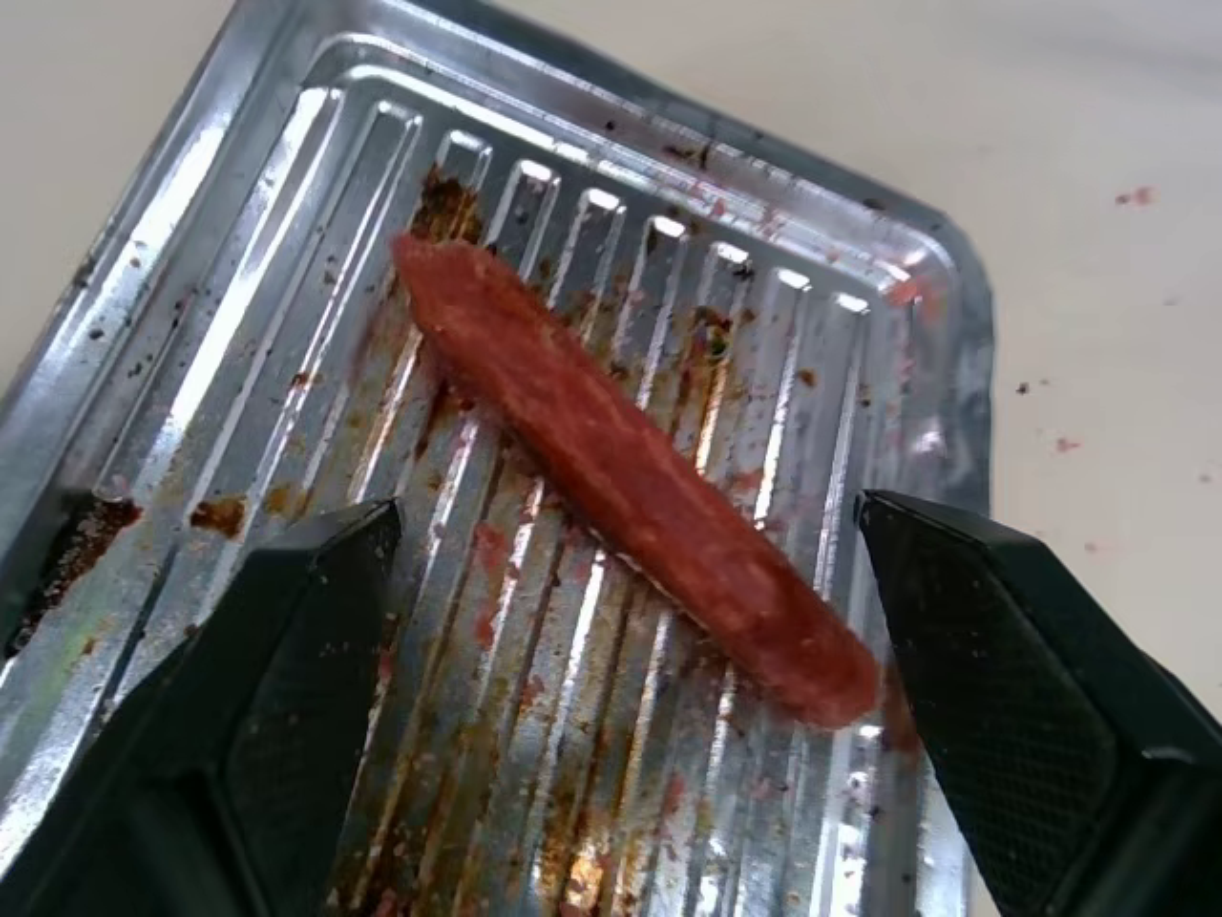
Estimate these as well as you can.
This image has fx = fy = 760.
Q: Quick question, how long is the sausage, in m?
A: About 0.102 m, I think.
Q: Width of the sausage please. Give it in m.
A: Looks like 0.018 m.
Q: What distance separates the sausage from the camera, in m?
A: Approximately 0.112 m.
